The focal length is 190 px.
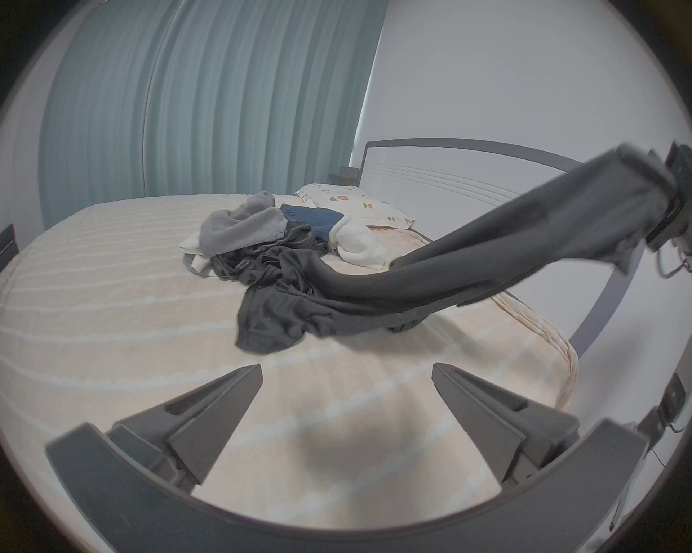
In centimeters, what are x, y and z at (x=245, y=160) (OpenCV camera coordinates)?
(-76.3, -89.0, 118.6)

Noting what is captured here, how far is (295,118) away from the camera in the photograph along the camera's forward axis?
1.141 m

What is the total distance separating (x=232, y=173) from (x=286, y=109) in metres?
0.638

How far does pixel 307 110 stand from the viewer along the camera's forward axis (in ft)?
3.745

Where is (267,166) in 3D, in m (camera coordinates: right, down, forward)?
(-0.612, -0.866, 1.281)

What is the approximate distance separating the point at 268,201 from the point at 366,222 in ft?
1.578

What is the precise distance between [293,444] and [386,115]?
4.926ft

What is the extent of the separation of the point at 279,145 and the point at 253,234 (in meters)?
1.344

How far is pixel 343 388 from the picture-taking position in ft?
0.650

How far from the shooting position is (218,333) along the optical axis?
221 mm

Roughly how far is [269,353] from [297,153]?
158.1cm

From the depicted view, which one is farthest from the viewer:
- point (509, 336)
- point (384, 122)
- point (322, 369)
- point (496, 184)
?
point (384, 122)

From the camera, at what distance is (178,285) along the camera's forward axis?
10.68 inches

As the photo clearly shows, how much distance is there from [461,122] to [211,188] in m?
1.651

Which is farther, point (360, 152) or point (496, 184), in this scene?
point (360, 152)

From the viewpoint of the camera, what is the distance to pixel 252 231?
322 millimetres

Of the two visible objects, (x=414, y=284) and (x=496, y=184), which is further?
(x=496, y=184)

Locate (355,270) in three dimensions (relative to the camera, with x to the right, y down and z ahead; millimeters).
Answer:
(24, -14, 452)

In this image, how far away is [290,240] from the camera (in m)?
0.379

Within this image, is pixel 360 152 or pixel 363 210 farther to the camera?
pixel 360 152

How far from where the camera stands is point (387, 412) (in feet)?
0.585

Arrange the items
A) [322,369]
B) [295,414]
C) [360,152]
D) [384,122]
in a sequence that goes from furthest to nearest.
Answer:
[360,152], [384,122], [322,369], [295,414]

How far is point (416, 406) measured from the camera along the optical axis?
7.36 inches
